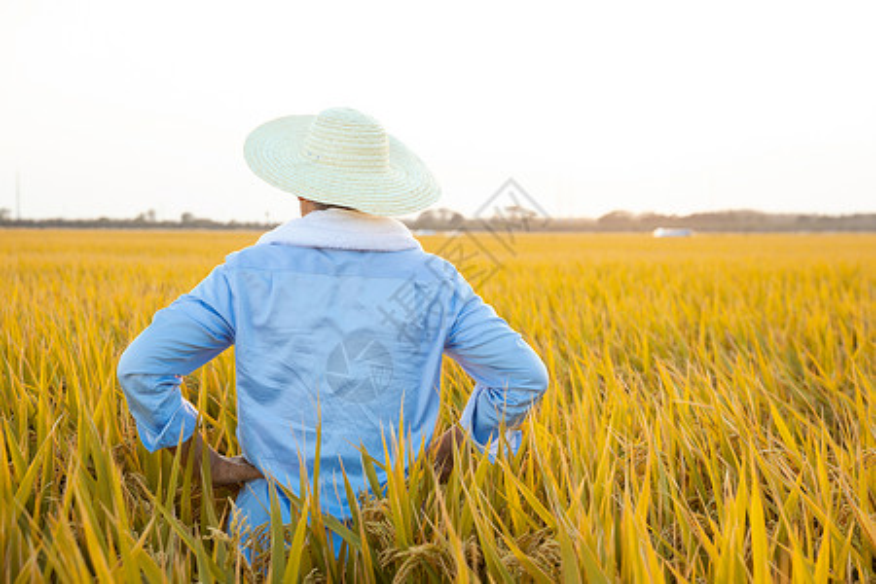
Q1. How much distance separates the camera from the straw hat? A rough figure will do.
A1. 2.0 meters

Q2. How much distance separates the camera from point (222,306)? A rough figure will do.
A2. 1.9 meters

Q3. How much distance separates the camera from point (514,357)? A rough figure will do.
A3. 1.9 meters

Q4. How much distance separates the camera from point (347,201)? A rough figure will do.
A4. 1.9 meters

